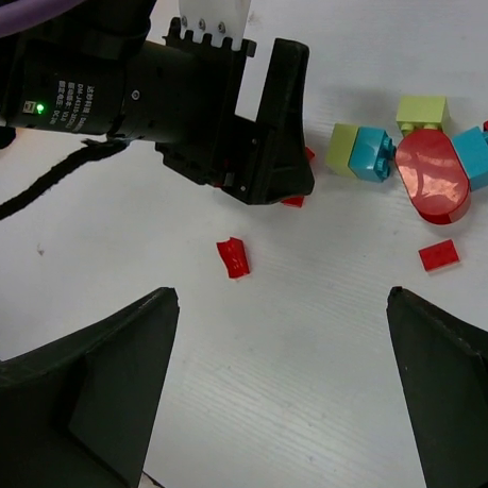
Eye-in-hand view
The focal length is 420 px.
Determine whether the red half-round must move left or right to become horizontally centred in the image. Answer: Left.
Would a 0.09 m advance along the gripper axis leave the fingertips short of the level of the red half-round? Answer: Yes.
